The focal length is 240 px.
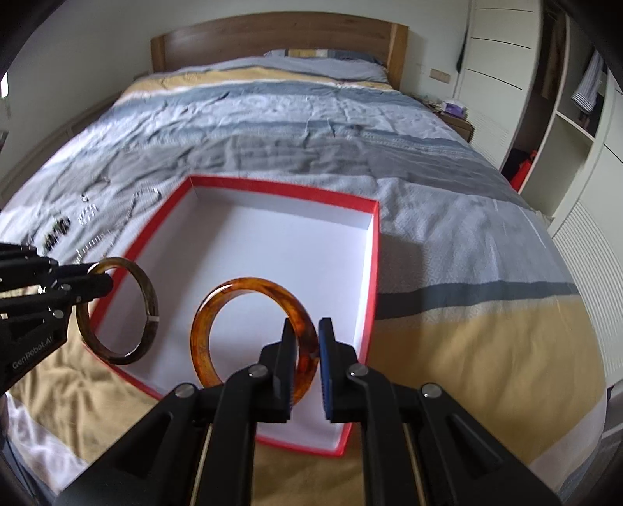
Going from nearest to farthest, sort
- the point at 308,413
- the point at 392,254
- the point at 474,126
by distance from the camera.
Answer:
the point at 308,413 → the point at 392,254 → the point at 474,126

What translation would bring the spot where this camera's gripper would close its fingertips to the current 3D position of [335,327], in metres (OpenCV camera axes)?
(0.019, 0.014, 0.049)

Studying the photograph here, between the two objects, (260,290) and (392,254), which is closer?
(260,290)

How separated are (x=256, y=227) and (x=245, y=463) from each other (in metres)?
0.22

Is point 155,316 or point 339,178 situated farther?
point 339,178

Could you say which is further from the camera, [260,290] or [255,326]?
[255,326]

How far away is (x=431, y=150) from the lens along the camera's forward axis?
1.405 feet

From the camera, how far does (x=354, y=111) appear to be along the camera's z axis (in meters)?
0.57

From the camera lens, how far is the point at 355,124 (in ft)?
1.58

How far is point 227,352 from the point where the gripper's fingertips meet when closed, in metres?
0.08

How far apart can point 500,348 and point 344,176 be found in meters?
0.28

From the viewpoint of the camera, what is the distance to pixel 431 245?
230 mm

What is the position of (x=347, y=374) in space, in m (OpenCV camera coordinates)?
(0.014, 0.039, 0.077)

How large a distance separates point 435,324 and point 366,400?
13.9 centimetres

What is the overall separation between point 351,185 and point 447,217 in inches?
5.25

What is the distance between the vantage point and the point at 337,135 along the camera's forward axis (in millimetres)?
423

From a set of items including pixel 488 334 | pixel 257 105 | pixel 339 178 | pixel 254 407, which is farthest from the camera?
pixel 257 105

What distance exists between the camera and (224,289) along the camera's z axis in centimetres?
12.2

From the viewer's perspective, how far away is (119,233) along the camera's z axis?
0.23 meters

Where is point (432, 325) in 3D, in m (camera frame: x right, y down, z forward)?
(0.102, 0.052, 0.173)

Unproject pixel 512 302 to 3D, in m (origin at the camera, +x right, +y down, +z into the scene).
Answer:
(0.217, 0.043, 0.183)

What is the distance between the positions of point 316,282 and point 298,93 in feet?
2.61

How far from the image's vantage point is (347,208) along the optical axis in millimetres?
221

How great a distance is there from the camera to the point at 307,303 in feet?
0.62

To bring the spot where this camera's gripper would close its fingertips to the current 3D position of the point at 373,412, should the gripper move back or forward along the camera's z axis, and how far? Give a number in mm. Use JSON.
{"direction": "back", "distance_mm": 73}

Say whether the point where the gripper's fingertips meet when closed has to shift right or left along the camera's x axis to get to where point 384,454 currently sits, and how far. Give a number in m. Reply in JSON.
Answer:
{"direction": "right", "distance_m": 0.017}

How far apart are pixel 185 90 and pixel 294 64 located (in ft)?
2.04
